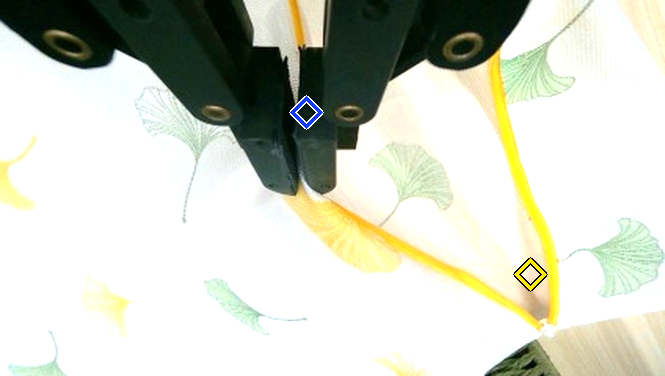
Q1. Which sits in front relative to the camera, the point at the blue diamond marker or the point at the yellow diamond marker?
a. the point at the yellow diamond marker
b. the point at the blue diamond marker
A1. b

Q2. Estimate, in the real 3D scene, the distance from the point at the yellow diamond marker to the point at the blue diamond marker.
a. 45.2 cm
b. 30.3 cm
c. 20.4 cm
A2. c

